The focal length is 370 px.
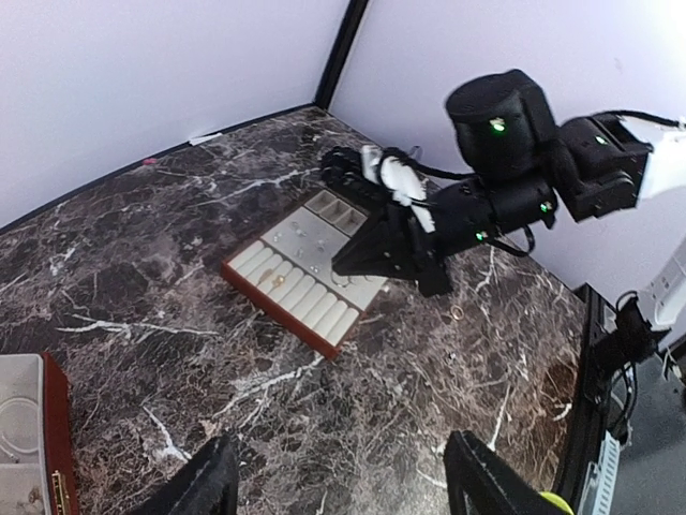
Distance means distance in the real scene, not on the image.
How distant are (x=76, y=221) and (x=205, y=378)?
259 millimetres

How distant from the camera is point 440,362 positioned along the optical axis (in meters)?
0.42

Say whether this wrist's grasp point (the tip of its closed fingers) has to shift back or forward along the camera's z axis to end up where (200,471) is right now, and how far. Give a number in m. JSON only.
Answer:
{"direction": "back", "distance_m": 0.023}

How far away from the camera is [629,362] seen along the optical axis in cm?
43.3

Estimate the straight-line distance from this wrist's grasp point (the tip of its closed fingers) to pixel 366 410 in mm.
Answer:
277

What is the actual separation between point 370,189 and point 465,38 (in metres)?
0.54

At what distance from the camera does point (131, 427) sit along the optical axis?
0.26m

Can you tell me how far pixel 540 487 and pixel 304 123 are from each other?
0.71 m

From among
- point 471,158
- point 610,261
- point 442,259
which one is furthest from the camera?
point 610,261

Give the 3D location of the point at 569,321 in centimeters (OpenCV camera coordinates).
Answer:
(41.9, 11.0, 55.5)

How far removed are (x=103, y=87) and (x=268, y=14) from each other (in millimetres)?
302

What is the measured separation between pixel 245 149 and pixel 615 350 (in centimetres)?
68.4

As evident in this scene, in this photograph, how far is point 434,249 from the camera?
0.29m

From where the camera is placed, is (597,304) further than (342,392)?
Yes

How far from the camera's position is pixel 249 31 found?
1.677 feet

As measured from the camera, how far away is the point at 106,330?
1.022 feet

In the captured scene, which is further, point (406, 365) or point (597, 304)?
point (597, 304)

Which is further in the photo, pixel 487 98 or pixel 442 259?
pixel 442 259

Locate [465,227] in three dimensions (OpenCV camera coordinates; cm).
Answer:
(10.5, -2.5, 27.9)

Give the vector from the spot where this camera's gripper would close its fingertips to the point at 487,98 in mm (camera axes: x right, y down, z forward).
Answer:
(102, -163, 127)

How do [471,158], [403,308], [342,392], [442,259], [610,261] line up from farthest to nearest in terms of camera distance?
1. [610,261]
2. [403,308]
3. [342,392]
4. [442,259]
5. [471,158]

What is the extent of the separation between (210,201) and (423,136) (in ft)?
1.58

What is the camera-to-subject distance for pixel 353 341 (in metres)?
0.40

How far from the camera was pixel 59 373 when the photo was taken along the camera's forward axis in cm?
24.4

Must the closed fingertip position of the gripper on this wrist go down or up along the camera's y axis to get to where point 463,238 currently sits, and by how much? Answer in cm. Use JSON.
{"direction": "up", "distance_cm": 7.0}

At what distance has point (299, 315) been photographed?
1.231ft

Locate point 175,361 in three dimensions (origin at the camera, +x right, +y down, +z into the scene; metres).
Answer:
(-0.151, 0.097, 0.320)
